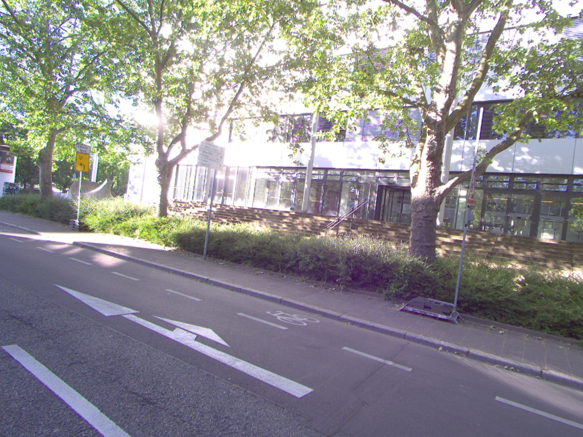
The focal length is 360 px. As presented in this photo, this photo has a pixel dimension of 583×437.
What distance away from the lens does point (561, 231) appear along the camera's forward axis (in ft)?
62.8

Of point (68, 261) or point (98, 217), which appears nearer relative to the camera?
point (68, 261)

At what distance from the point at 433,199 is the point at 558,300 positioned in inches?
125

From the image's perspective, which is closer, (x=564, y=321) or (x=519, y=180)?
(x=564, y=321)

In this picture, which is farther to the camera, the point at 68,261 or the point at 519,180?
the point at 519,180

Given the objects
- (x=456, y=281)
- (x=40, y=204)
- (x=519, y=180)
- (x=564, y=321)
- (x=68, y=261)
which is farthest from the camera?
(x=519, y=180)

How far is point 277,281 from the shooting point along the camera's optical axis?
9.29 metres

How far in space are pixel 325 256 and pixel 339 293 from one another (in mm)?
1249

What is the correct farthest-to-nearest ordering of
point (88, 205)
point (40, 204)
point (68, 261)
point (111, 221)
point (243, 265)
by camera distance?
1. point (40, 204)
2. point (88, 205)
3. point (111, 221)
4. point (243, 265)
5. point (68, 261)

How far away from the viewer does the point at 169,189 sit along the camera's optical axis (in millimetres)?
14387

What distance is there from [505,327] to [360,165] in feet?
55.9

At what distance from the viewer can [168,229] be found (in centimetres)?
1360

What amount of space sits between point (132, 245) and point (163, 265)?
3516mm

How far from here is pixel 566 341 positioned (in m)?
6.19

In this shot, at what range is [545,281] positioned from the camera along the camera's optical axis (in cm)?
743

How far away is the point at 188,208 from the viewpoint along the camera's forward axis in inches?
960

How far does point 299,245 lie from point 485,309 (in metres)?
4.64

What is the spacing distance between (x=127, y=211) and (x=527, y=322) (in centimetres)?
1479

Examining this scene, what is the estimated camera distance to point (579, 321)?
6258 mm

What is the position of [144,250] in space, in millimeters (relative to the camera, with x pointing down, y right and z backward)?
(1023, -4904, -12362)

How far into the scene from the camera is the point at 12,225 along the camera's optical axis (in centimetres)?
1557

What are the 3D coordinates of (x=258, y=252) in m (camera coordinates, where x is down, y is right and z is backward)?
(0.98, -0.98, -10.82)

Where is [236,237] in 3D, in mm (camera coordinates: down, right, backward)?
(607, -1799, -11905)
